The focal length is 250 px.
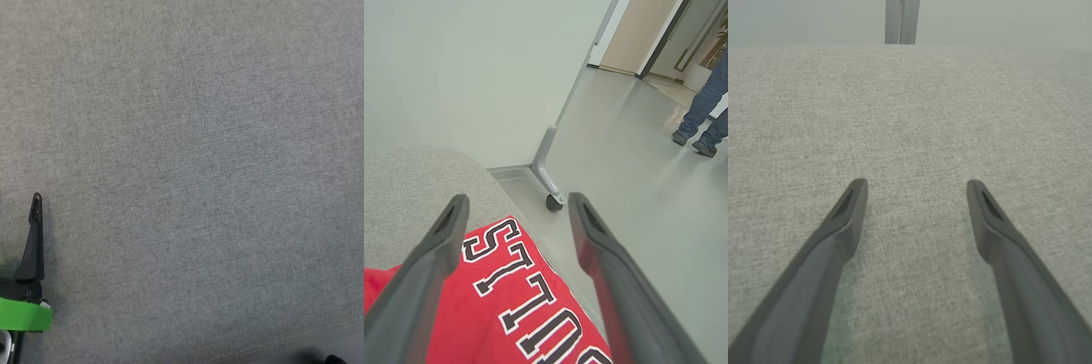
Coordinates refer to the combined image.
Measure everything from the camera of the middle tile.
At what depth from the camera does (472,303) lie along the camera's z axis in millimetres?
172

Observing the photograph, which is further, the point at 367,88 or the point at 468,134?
the point at 468,134

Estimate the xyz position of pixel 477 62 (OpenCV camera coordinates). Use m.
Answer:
(-0.156, -0.274, 0.554)

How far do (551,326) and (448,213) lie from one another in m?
0.15

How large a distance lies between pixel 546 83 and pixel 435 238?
70.4 cm

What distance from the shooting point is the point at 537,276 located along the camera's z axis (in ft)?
0.73

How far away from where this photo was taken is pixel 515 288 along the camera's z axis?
0.20 m

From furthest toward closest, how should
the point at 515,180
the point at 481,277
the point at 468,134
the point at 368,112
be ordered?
the point at 515,180, the point at 468,134, the point at 368,112, the point at 481,277

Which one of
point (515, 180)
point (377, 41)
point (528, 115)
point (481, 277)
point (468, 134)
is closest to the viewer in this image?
point (481, 277)

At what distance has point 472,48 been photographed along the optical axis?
1.720 ft

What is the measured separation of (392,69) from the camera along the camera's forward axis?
1.488 ft

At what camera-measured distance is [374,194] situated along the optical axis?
0.23 metres

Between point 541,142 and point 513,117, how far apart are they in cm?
18.0

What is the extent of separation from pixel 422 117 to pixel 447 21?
0.707 feet

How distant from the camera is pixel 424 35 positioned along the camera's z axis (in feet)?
1.48

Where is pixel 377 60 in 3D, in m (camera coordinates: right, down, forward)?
(-0.321, -0.233, 0.429)

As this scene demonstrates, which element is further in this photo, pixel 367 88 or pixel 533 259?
pixel 367 88

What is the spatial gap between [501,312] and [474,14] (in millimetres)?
542

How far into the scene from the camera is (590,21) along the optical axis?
65.9cm

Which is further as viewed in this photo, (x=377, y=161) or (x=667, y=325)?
(x=377, y=161)

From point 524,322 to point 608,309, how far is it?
0.432ft

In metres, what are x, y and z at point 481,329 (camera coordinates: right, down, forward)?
(-0.042, 0.099, 0.161)

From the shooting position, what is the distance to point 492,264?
207mm
